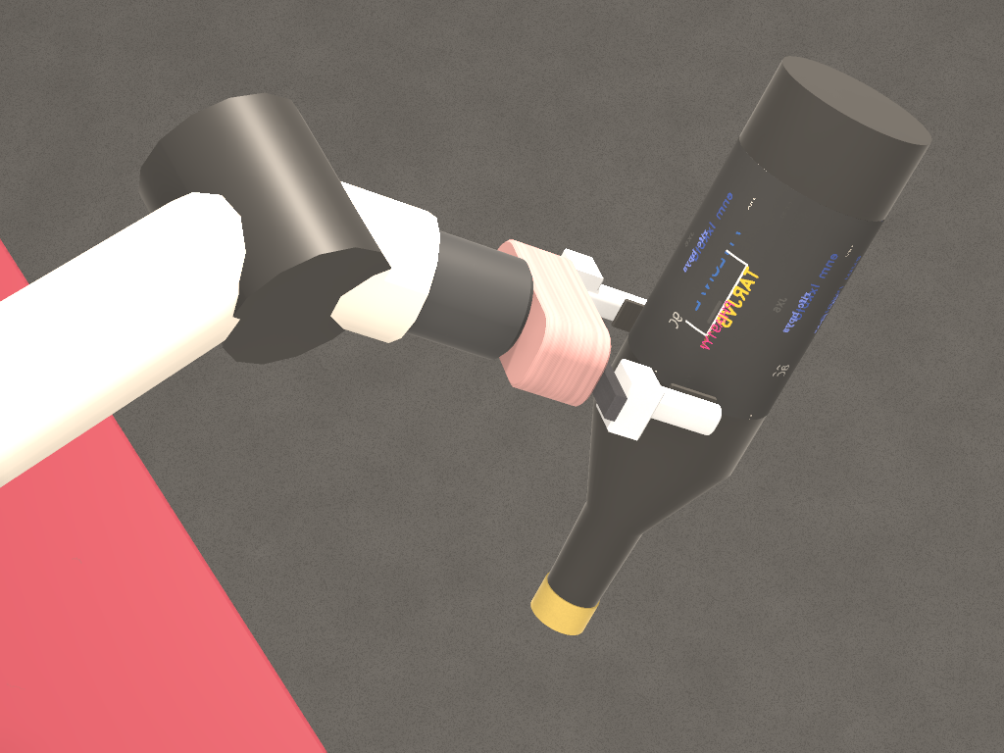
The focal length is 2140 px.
Tell me how far into the scene the bottle at column 739, row 307 sits, measured from the camera. Measure in m.

0.96 m.

How far into the scene is the spot at pixel column 614, row 512, counting from the camera? Measure in m.

1.03 m.

Determine whether the spot at pixel column 541, row 591 or the spot at pixel column 601, row 30 is closer to the camera.

The spot at pixel column 541, row 591.

What's the depth to the spot at pixel column 869, row 678? Measure in m.

2.11 m.

